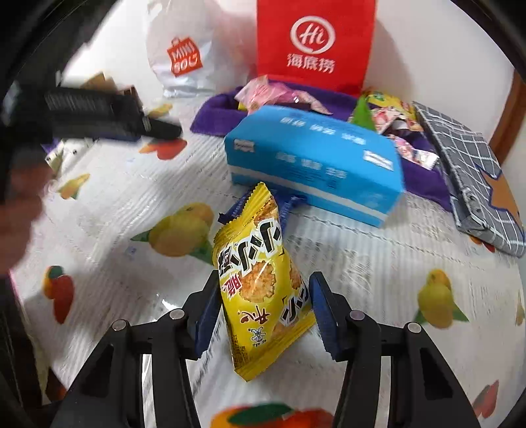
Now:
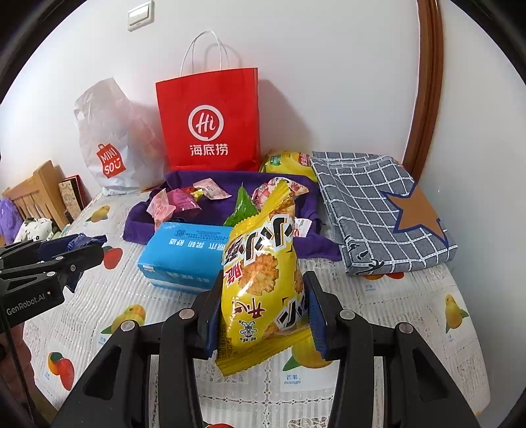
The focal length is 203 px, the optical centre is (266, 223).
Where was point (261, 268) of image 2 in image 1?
moved
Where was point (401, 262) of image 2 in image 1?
[499, 235]
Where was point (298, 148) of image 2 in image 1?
[397, 95]
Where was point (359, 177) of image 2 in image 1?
[456, 142]
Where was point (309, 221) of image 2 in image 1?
[434, 155]
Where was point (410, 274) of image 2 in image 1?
[498, 253]
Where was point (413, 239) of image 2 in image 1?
[502, 219]
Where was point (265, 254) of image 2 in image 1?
moved
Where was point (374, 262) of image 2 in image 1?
[485, 223]
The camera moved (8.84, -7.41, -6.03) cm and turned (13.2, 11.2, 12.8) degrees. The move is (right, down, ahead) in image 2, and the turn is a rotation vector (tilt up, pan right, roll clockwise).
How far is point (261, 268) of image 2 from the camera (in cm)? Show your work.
Same point in image 1: it moved, so can't triangulate
Estimated depth ≈ 8.3 cm
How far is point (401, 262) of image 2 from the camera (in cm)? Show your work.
Same point in image 1: (499, 235)
Lens distortion: too large to triangulate
Estimated depth ≈ 25.5 cm
